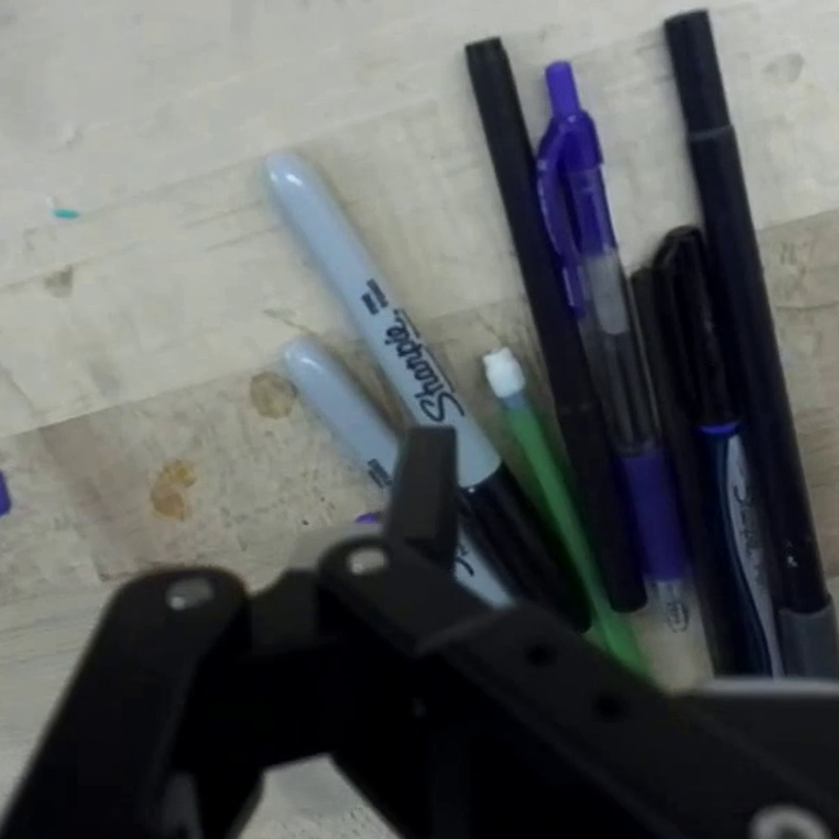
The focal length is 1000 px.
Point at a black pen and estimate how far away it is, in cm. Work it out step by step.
Location: (581, 423)
Opposite edges: (484, 42), (628, 610)
Size in the image = sqrt((628 - 484)**2 + (610 - 42)**2) = 586 px
Actual size ~ 13.5 cm
Depth = focal length * actual size / size in the image = 1000 * 13.5 / 586 = 23.0 cm
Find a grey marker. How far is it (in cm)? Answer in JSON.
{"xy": [345, 409], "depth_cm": 23.3}
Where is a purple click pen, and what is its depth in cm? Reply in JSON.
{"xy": [569, 153], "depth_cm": 20.5}
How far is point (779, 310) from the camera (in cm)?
22.3
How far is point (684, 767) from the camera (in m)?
0.075
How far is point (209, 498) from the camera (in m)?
0.255
